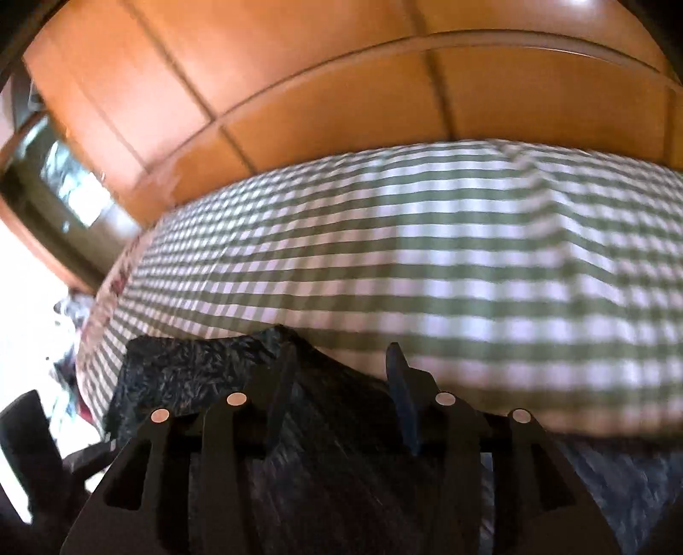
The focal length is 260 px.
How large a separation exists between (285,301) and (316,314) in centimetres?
4.1

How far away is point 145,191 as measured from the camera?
687mm

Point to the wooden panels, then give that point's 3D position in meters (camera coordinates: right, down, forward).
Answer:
(341, 85), at (0.000, -0.295, 0.306)

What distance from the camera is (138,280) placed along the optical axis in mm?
490

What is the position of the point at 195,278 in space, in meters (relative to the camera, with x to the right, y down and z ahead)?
(-0.219, -0.012, 0.355)

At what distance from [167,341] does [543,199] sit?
0.424 meters

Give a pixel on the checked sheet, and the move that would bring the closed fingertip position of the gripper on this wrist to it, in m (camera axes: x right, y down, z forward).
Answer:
(427, 256), offset (0.067, -0.060, 0.073)

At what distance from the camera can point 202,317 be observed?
288mm

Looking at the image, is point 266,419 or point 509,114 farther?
point 509,114

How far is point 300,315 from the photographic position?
8.72 inches

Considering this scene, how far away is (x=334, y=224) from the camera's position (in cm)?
27.6

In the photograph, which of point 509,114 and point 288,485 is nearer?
point 288,485

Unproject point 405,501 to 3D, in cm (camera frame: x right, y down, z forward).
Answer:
(3.2, 10.9, 9.8)

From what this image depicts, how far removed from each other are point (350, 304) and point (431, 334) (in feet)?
0.229

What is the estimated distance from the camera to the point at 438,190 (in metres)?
0.240

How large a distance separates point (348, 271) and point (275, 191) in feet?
0.776

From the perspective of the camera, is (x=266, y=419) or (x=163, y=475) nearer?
(x=163, y=475)

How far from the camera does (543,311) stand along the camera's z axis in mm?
136

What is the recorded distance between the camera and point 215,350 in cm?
22.2
